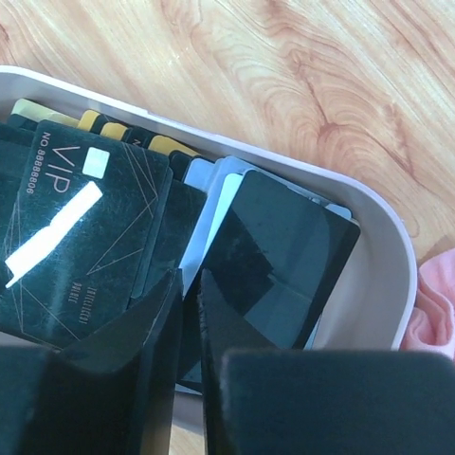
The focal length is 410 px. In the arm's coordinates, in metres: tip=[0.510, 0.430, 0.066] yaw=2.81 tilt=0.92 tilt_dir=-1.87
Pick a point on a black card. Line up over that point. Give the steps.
Black card: pixel (97, 177)
Spot straight below the gripper: (189, 277)
Gap right in the image ≈ -0.036 m
Gap up in the image ≈ 0.038 m
Image right, in the arm's axes = (cos(yaw), sin(yaw)) = (cos(2.81), sin(2.81)) = (-0.946, 0.326)
Image up, in the arm's axes = (-sin(yaw), cos(yaw)) = (-0.326, -0.946)
Move = gap right · image right + gap up · image up = -0.036 · (-0.946, 0.326) + 0.038 · (-0.326, -0.946) = (0.022, -0.048) m
Target = tip + move = (0.510, 0.430) + (0.022, -0.048) = (0.532, 0.382) m
Distance to move = √(0.022² + (-0.048)²) = 0.053 m
Already lined up (within 0.02 m)? 0.053 ≥ 0.02, so no
